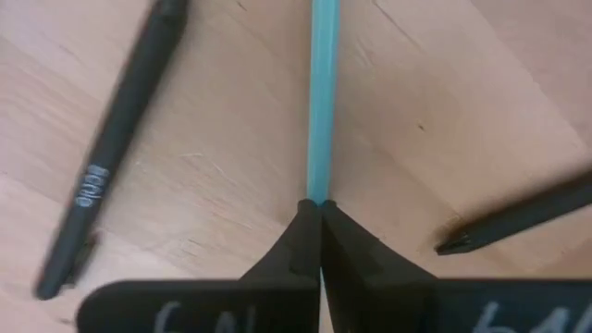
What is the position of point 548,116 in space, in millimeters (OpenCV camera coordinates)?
(83, -17, 98)

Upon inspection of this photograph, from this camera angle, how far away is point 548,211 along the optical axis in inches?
4.21

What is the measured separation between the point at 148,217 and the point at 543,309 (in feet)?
0.388

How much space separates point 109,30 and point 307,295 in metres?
0.092

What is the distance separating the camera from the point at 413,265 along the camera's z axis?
0.064 meters

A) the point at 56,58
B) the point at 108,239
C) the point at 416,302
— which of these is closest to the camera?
the point at 416,302

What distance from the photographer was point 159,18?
0.079 meters

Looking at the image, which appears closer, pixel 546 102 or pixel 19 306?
pixel 546 102

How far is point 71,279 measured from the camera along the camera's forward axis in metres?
0.125

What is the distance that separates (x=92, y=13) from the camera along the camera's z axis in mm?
83

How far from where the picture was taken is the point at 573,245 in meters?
0.123

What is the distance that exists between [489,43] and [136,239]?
0.466 feet

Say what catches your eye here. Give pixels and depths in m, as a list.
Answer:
- black pen (111,157): 0.097 m

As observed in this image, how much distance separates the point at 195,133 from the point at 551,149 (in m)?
0.122

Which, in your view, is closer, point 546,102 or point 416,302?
point 416,302

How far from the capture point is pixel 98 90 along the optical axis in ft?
0.306

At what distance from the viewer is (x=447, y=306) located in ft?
0.116

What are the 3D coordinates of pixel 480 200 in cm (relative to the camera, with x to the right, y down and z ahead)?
(7.0, 1.3, 11.2)
